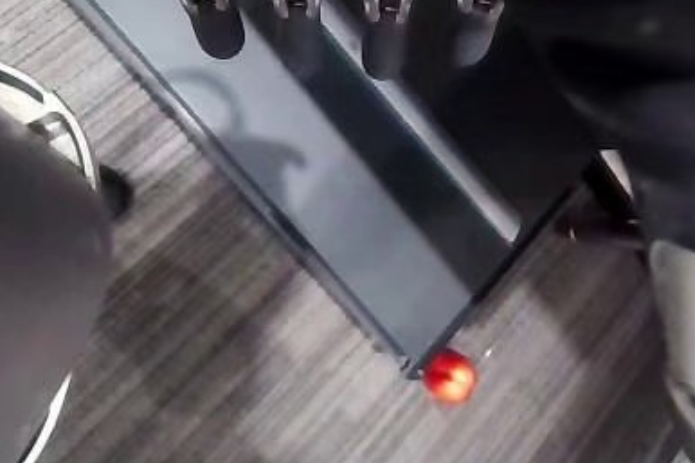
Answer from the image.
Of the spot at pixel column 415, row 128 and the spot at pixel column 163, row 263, the spot at pixel column 163, row 263 is lower.
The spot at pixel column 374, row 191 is 141 millimetres above the floor.
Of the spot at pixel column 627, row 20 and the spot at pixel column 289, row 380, the spot at pixel column 627, row 20 is higher.
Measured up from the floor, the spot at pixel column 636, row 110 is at 543 millimetres.
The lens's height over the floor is 594 millimetres.
